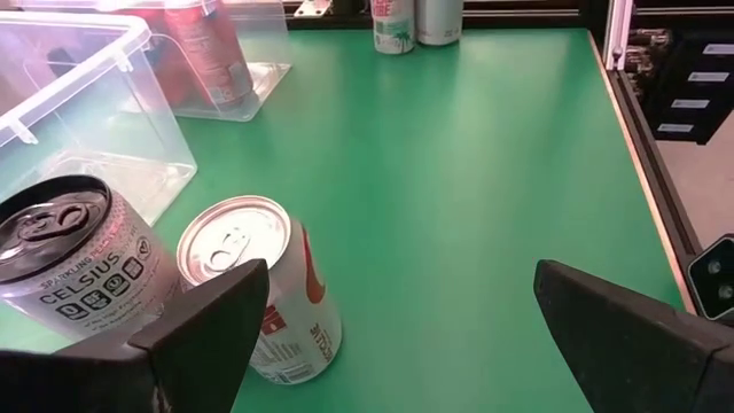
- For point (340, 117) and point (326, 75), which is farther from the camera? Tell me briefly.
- Point (326, 75) is more distant.
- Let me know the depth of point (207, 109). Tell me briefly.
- It's about 45.4 cm away.
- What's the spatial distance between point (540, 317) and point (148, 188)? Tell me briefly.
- Around 35.2 cm, point to point.
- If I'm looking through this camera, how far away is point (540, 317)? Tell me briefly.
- That's 26.8 cm.
